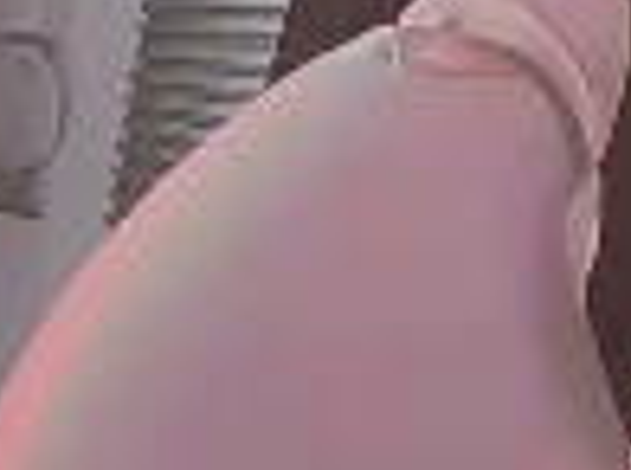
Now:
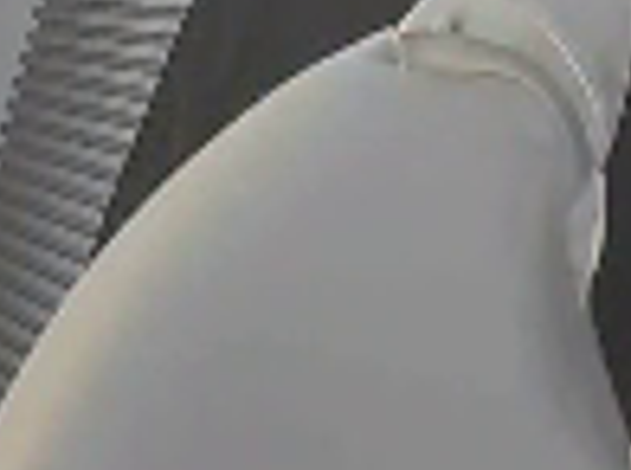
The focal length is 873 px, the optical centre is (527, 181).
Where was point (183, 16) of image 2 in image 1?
out of view
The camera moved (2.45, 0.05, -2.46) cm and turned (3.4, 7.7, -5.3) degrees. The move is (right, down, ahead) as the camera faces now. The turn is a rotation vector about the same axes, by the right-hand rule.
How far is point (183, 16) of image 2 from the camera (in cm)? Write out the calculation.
Match in image 1: out of view, so can't triangulate
Depth: about 120.4 cm
